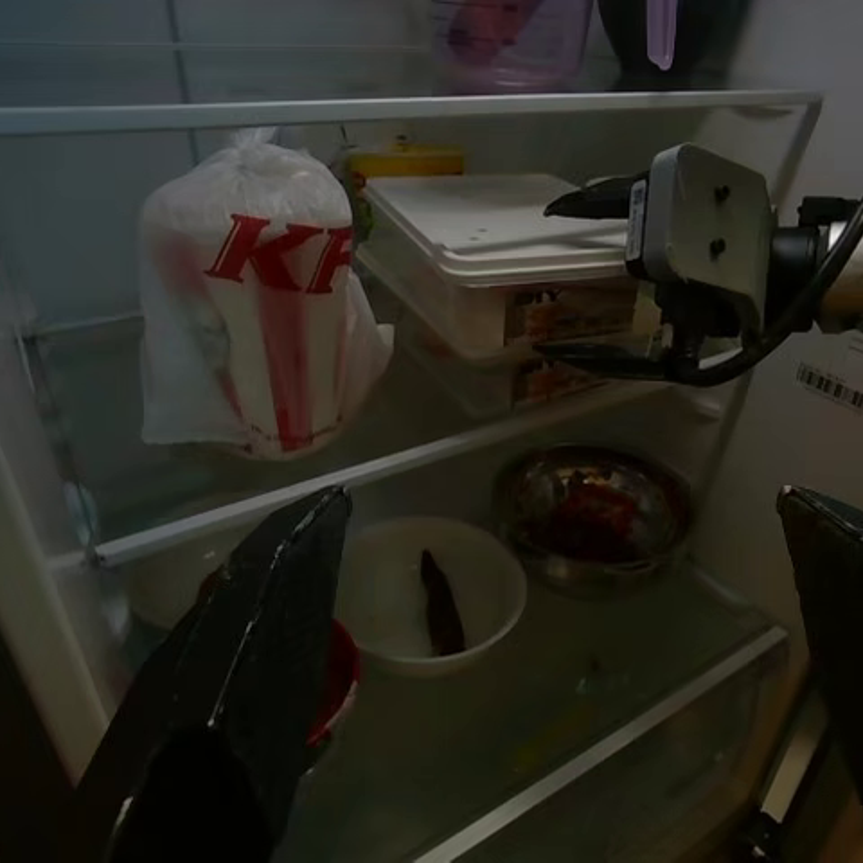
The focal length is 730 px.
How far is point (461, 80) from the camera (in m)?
0.416
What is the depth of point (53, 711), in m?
0.214
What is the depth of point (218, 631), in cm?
7.3
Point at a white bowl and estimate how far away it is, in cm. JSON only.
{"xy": [380, 606], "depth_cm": 57.7}
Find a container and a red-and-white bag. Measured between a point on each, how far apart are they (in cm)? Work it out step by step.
Container: at (495, 45), depth ≈ 40.4 cm
Red-and-white bag: at (268, 349), depth ≈ 35.8 cm
Gap in the image plane ≈ 20.5 cm
Depth gap = 40.4 - 35.8 = 4.6 cm
Total distance = √(gap in the image plane² + depth gap²) = √(20.5² + 4.6²) = 21.0 cm
